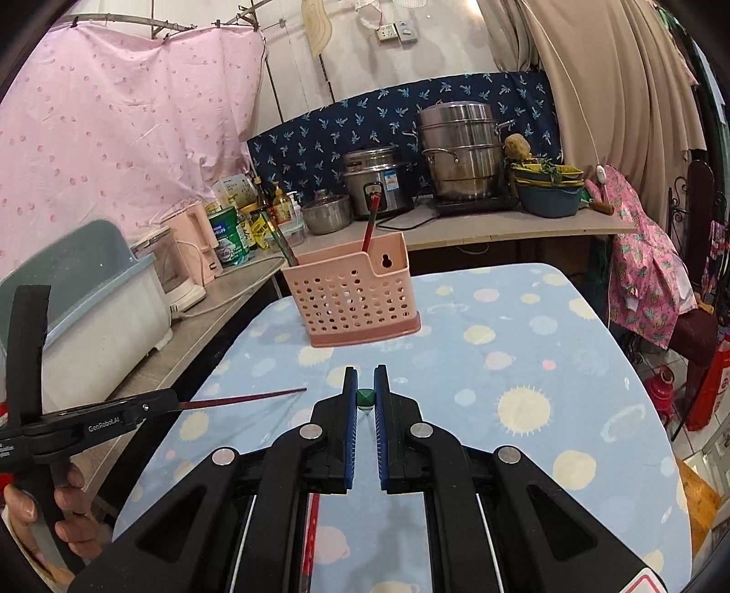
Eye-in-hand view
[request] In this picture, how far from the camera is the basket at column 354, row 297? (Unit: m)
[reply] 0.412 metres.
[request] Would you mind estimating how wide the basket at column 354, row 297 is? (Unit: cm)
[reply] 17.9 centimetres.
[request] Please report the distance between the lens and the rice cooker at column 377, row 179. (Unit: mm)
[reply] 908 millimetres.
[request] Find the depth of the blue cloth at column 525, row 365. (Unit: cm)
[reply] 30.9 centimetres.
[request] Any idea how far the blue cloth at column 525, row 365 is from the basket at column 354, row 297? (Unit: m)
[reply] 0.255 metres.
